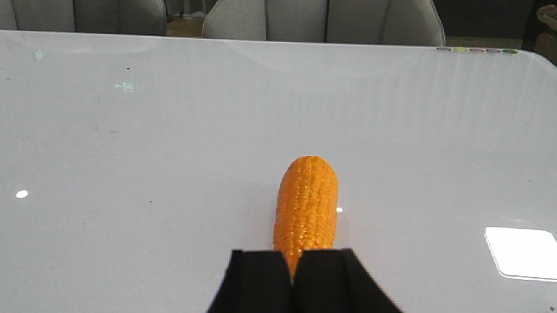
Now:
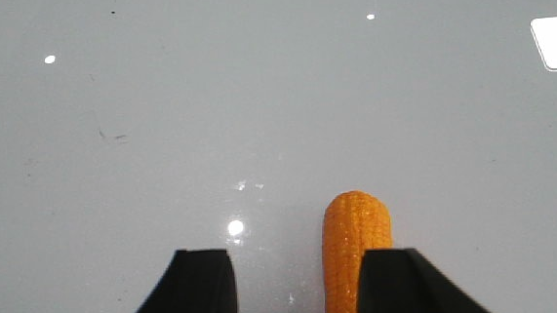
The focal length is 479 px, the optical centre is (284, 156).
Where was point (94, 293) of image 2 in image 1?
[61, 216]
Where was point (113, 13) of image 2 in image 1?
[128, 68]
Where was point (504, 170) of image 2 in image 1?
[436, 180]
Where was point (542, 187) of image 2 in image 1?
[466, 193]
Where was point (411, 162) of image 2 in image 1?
[360, 169]
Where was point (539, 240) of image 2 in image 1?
[462, 221]
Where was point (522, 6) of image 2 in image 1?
[456, 101]
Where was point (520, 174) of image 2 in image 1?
[448, 184]
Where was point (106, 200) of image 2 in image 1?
[90, 165]
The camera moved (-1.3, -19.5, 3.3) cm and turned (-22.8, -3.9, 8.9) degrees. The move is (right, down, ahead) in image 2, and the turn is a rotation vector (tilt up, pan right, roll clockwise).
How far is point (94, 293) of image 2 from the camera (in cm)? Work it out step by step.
In image 1: (61, 216)
Lens distortion: small
Corrected for the turn = (61, 216) rotated by (22.8, 3.9, -8.9) degrees = (93, 55)
Shift in y = 55 - 293 = -238 px
Pixels from centre = 55 - 156 = -101 px
Depth = (focal length · move down - pixels from centre · move ahead) / shift = (479 · (-19.5) - (-101) · 3.3) / (-238) = (-9340.5 - (-333.3)) / (-238) = -9007.2 / (-238) = 37.8 cm
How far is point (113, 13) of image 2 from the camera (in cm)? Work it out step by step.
In image 1: (128, 68)
Lens distortion: small
Corrected for the turn = (128, 68) rotated by (22.8, 3.9, -8.9) degrees = (112, -123)
Shift in y = -123 - 13 = -136 px
Pixels from centre = -123 - 156 = -279 px
Depth = (focal length · move down - pixels from centre · move ahead) / shift = (479 · (-19.5) - (-279) · 3.3) / (-136) = (-9340.5 - (-920.7)) / (-136) = -8419.8 / (-136) = 61.9 cm
